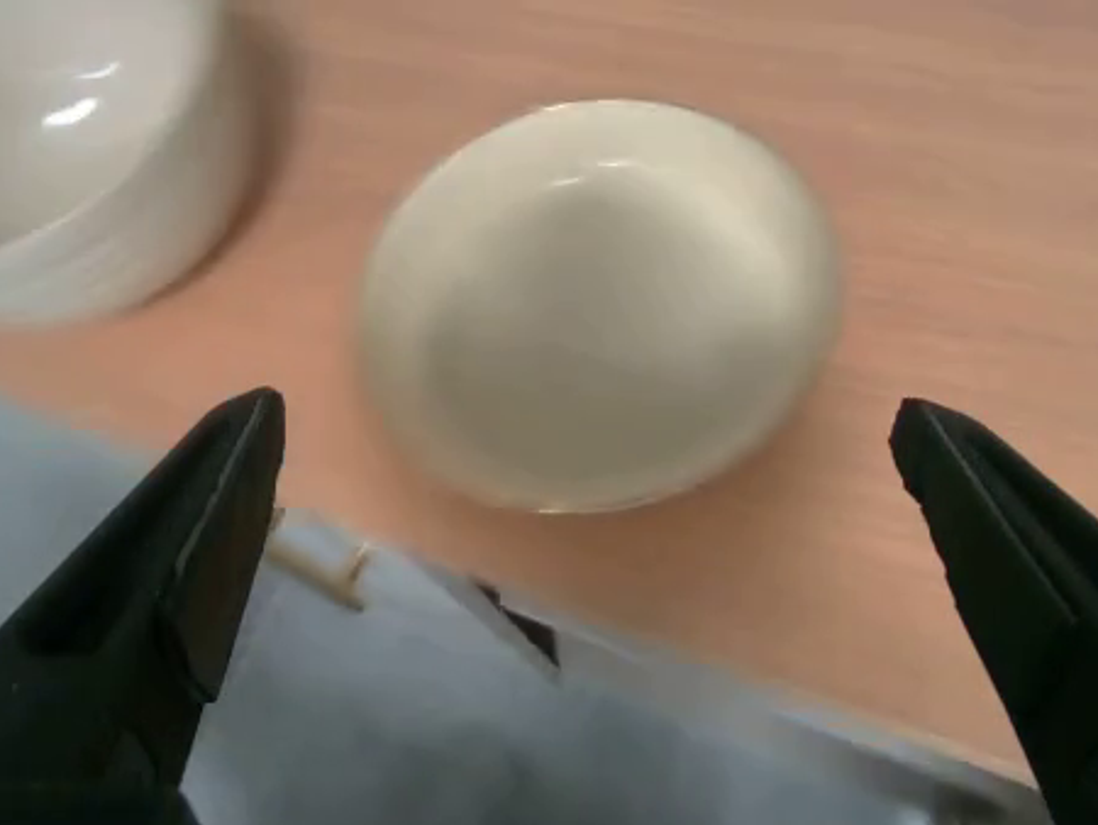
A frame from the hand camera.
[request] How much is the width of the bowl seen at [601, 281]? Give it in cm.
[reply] 14.3 cm wide.
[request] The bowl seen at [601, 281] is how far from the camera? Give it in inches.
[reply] Roughly 9.5 in.
